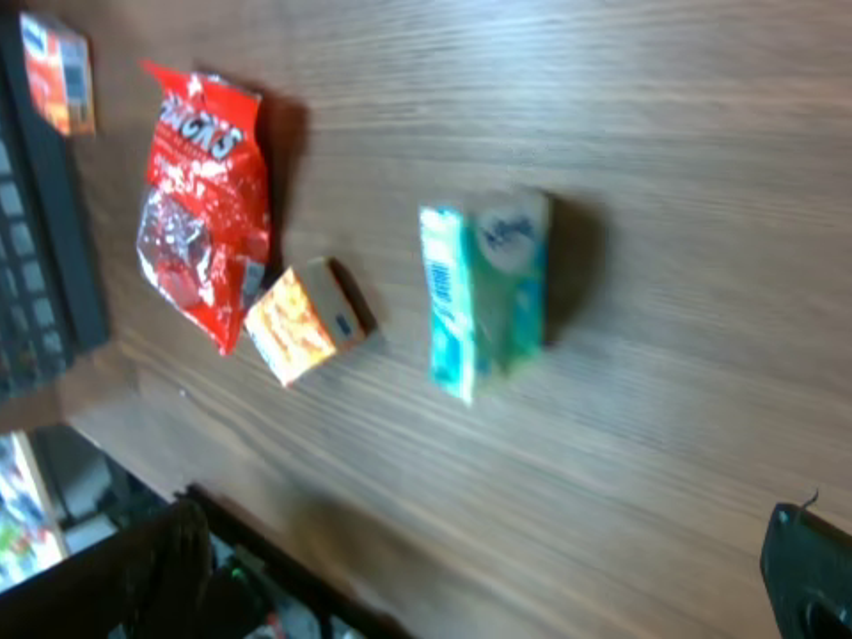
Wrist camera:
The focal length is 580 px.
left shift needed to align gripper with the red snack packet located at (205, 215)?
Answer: Yes.
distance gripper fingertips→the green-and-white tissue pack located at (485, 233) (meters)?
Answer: 0.127
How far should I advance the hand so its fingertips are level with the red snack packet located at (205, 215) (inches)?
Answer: 10.0
